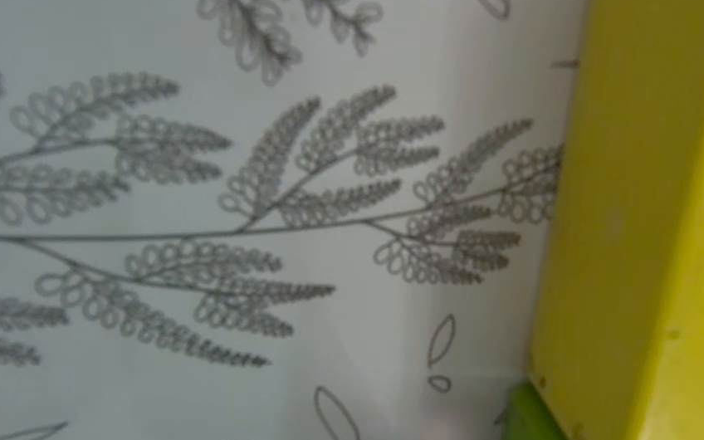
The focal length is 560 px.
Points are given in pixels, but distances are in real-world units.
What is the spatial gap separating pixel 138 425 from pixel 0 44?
47 mm

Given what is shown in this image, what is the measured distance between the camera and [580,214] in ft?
0.223

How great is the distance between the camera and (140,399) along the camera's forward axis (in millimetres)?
81

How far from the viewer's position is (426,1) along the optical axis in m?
0.070

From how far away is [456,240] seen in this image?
0.255 ft

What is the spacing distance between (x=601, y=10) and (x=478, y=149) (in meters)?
0.021

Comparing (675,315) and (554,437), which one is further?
(554,437)

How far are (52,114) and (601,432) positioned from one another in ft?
0.235

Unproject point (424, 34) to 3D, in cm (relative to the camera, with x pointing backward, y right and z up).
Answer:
(-7.1, 1.0, 2.1)

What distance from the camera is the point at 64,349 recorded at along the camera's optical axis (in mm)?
78

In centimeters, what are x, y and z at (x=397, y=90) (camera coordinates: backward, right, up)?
(-7.2, 0.6, 1.5)

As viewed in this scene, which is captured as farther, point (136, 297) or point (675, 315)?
point (136, 297)

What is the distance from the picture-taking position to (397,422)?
0.277 ft

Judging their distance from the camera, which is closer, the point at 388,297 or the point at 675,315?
the point at 675,315

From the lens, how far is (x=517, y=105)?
0.241 feet

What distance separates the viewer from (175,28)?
0.069 meters

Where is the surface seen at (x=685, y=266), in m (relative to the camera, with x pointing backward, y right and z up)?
(-0.049, 0.032, -0.004)

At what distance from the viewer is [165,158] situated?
7.3cm

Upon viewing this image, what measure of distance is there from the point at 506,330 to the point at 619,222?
2.9cm
